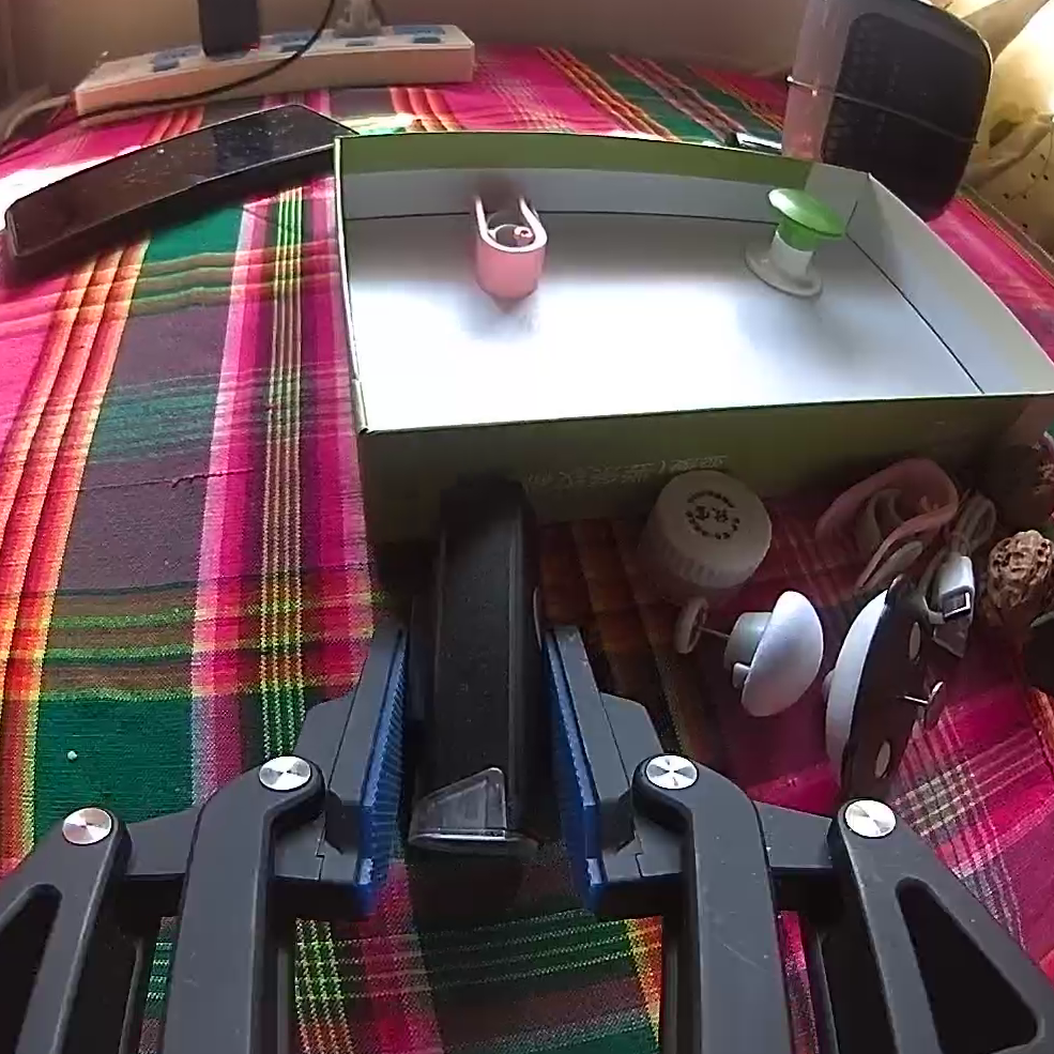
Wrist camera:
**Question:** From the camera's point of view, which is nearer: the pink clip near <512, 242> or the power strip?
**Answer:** The pink clip.

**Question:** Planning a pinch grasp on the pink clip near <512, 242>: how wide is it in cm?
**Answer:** 2.1 cm.

